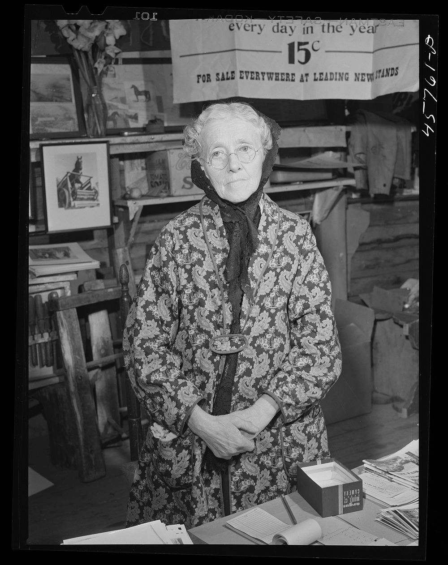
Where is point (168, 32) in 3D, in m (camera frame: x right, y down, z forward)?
(-0.23, -1.03, 2.85)

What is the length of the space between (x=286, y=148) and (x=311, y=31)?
752mm

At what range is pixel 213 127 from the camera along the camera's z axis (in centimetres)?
187

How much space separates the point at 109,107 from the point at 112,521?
1582 mm

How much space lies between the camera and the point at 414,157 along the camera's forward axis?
11.0ft

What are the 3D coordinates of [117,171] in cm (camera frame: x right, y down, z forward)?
(-45, -46, 288)

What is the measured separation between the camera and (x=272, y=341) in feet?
6.48

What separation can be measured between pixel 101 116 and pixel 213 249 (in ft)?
3.56

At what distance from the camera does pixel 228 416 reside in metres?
1.92

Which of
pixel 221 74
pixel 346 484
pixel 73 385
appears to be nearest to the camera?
pixel 346 484

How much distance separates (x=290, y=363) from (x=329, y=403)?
1.18m

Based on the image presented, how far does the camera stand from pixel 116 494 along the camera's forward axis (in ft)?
8.18

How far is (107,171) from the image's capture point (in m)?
2.67

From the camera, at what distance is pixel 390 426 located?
3082 mm

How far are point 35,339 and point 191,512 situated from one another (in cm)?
94

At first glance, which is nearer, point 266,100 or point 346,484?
point 346,484

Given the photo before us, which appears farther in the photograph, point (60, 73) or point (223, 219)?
point (60, 73)

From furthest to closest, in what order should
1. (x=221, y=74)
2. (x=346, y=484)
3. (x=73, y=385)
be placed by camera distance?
(x=73, y=385) → (x=221, y=74) → (x=346, y=484)

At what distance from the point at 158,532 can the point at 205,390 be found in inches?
16.1

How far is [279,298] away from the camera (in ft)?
6.44

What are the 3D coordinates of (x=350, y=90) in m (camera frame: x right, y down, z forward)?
(0.43, -0.66, 2.37)

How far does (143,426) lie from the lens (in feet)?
9.52

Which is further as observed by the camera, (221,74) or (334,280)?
(334,280)
